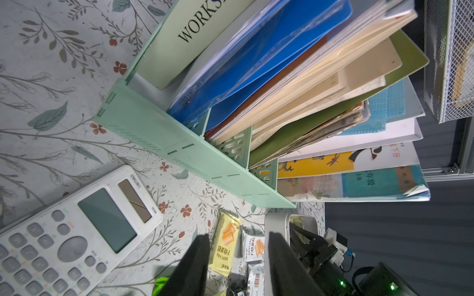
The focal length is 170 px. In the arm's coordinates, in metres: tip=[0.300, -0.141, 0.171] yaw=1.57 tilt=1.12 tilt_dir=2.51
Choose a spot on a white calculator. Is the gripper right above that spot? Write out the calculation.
White calculator: at (61, 250)
Spot straight below the gripper: (135, 227)
Gap right in the image ≈ -0.055 m
Gap up in the image ≈ -0.012 m
Image right, in the arm's axes = (cos(yaw), sin(yaw)) = (cos(1.57), sin(1.57)) = (0.001, 1.000)
Image up, in the arm's axes = (-sin(yaw), cos(yaw)) = (-1.000, 0.001)
Move = gap right × image right + gap up × image up = -0.055 × (0.001, 1.000) + (-0.012) × (-1.000, 0.001) = (0.012, -0.055) m
New position = tip + move = (0.300, -0.141) + (0.012, -0.055) = (0.312, -0.196) m
Distance to move = √(0.012² + (-0.055)²) = 0.056 m
Lined up (within 0.02 m)? 0.056 ≥ 0.02, so no
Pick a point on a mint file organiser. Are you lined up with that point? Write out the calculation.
Mint file organiser: at (127, 113)
Spot straight below the gripper: (135, 227)
Gap right in the image ≈ -0.042 m
Gap up in the image ≈ 0.097 m
Image right, in the arm's axes = (cos(yaw), sin(yaw)) = (cos(1.57), sin(1.57)) = (0.001, 1.000)
Image up, in the arm's axes = (-sin(yaw), cos(yaw)) = (-1.000, 0.001)
Move = gap right × image right + gap up × image up = -0.042 × (0.001, 1.000) + 0.097 × (-1.000, 0.001) = (-0.097, -0.042) m
New position = tip + move = (0.300, -0.141) + (-0.097, -0.042) = (0.203, -0.183) m
Distance to move = √((-0.097)² + (-0.042)²) = 0.106 m
Lined up (within 0.02 m)? 0.106 ≥ 0.02, so no
